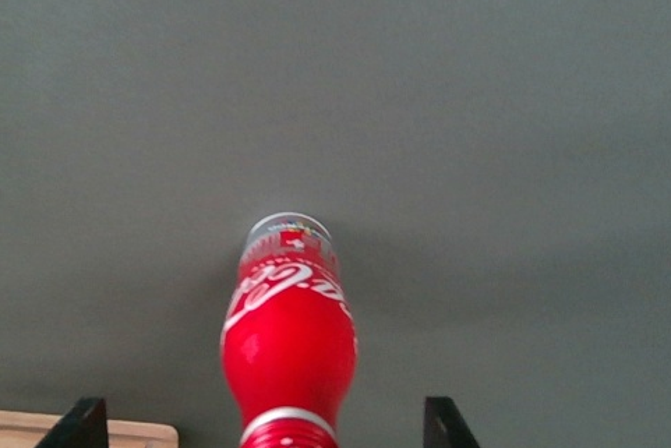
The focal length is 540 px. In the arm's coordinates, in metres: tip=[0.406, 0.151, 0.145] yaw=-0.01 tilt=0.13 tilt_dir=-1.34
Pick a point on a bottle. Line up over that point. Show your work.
Bottle: pixel (288, 376)
Where the gripper would land: (259, 407)
Gap right in the image ≈ 0.008 m
Gap up in the image ≈ 0.006 m
Image right, in the arm's axes = (cos(yaw), sin(yaw)) = (cos(-0.01), sin(-0.01)) = (1.000, -0.010)
Image up, in the arm's axes = (-sin(yaw), cos(yaw)) = (0.010, 1.000)
Move = gap right * image right + gap up * image up = 0.008 * (1.000, -0.010) + 0.006 * (0.010, 1.000) = (0.008, 0.006) m
New position = tip + move = (0.406, 0.151) + (0.008, 0.006) = (0.414, 0.157) m
Distance to move = sqrt(0.008^2 + 0.006^2) = 0.010 m
Lined up before moving (within 0.02 m)? 0.010 < 0.02, so yes
